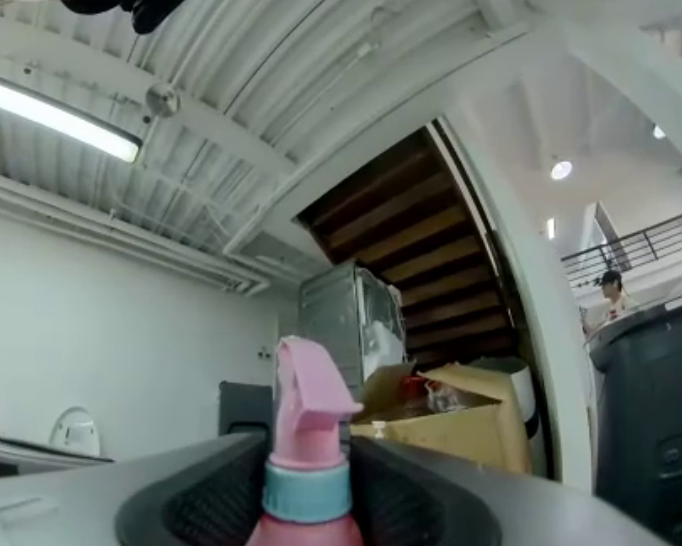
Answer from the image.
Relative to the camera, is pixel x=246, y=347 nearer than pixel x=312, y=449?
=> No.
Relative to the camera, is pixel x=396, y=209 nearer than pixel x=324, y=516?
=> No.
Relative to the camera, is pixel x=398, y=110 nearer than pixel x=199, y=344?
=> Yes.
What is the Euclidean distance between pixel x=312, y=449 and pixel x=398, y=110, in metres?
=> 1.70
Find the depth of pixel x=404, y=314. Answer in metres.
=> 2.60
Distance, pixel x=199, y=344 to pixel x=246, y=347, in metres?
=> 0.58
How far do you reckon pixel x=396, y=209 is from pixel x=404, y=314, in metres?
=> 1.13
